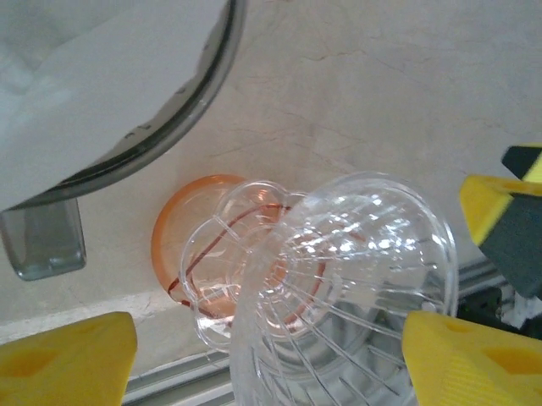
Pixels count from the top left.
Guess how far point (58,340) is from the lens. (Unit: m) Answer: 0.072 m.
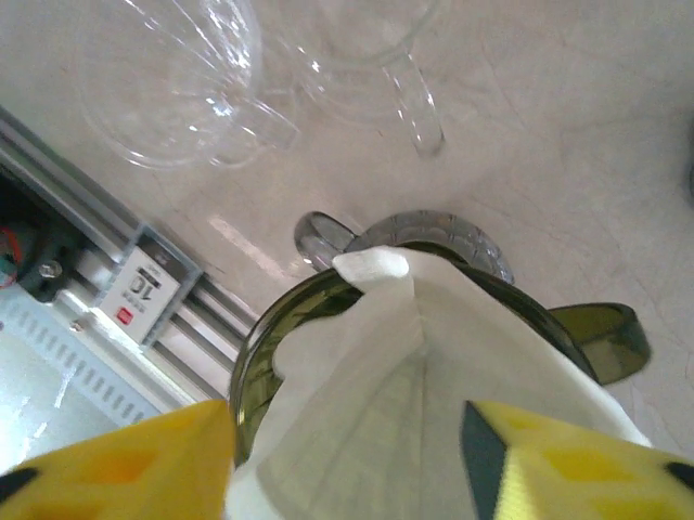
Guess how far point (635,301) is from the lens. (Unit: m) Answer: 0.255 m.
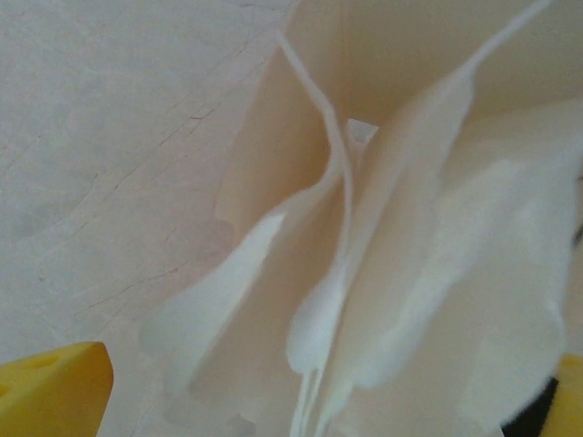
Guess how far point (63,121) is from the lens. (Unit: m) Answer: 0.180 m.
